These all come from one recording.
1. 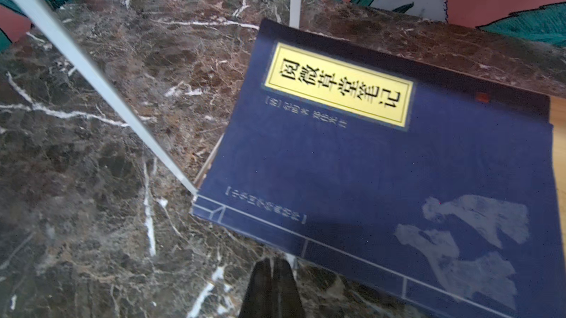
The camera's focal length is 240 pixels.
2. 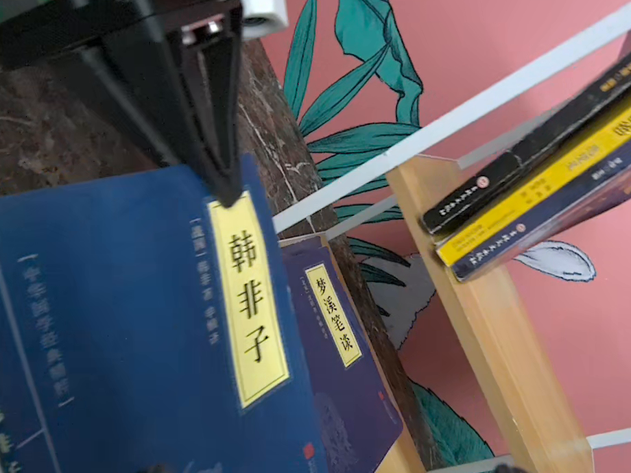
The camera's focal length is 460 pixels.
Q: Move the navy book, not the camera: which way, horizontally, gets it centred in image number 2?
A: Right.
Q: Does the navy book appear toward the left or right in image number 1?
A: Right.
